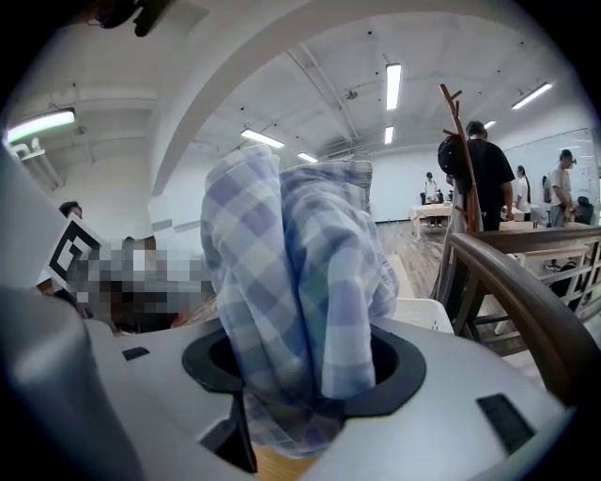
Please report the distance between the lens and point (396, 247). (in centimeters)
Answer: About 269.8 centimeters from the camera.
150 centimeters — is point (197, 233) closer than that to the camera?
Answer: no
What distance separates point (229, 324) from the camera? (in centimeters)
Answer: Approximately 6.7 centimeters.
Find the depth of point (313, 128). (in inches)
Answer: 129.5 inches, roughly.
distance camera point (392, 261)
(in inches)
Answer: Depth: 32.3 inches.
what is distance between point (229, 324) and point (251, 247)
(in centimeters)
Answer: My estimate is 4.5 centimeters.
